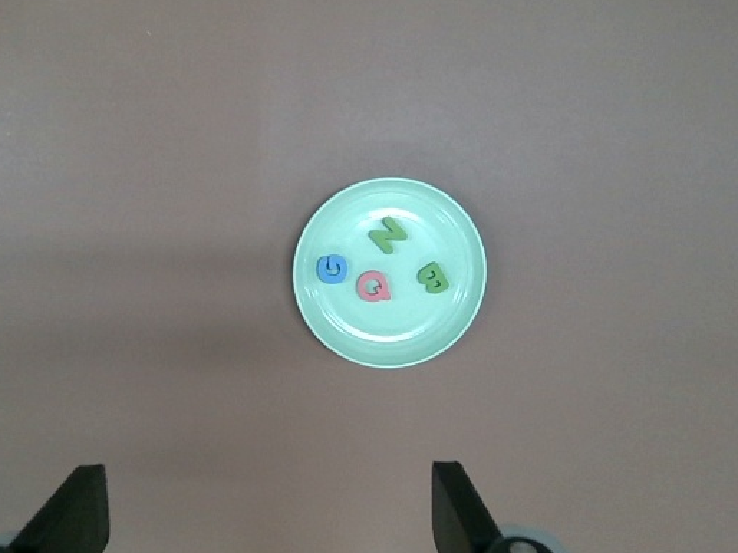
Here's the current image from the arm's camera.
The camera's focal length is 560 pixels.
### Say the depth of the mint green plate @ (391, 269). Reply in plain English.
Seen from the camera, the mint green plate @ (391, 269) lies at a depth of 592 mm.

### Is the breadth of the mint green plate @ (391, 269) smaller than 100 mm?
Nope.

